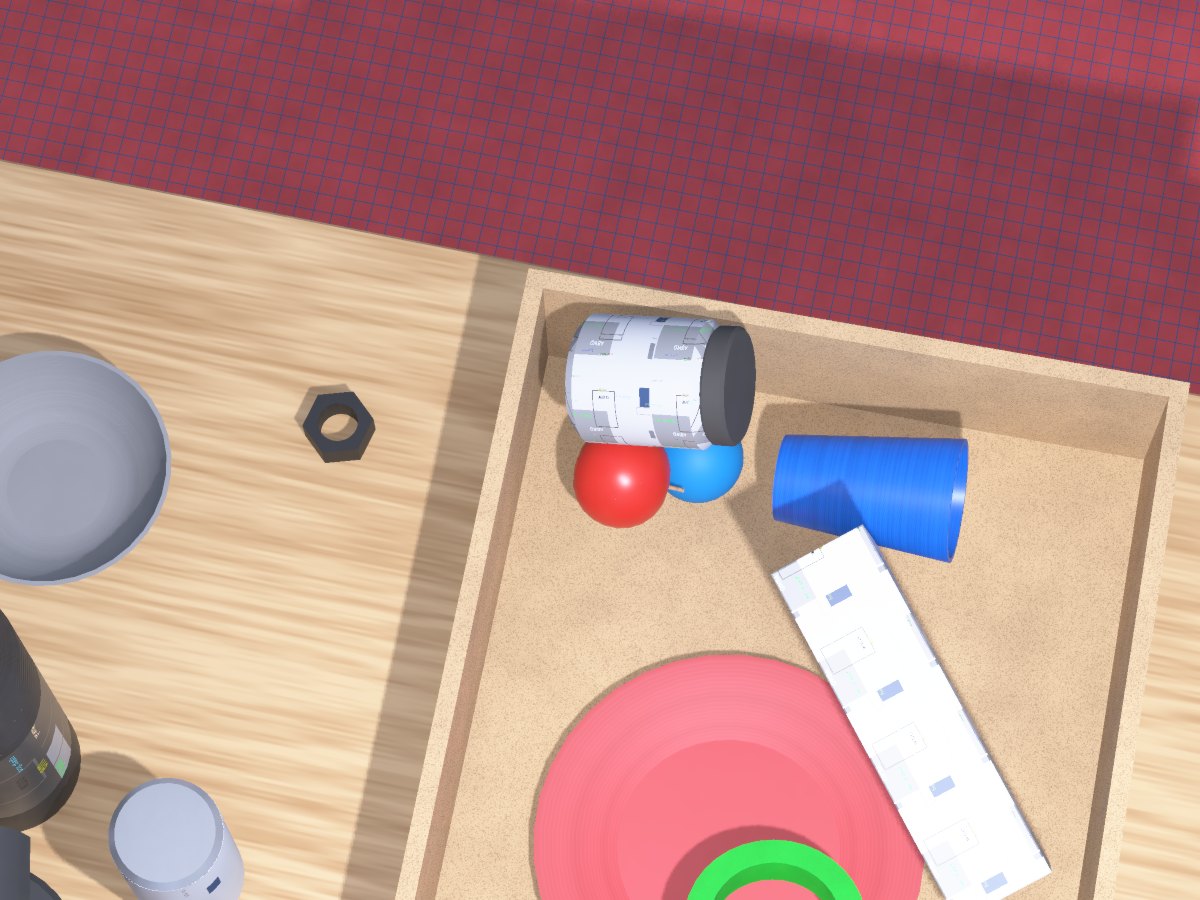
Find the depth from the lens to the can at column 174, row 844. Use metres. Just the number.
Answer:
2.09
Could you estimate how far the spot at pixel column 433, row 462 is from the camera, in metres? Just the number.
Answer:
2.29
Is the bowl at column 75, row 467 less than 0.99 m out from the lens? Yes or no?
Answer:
no
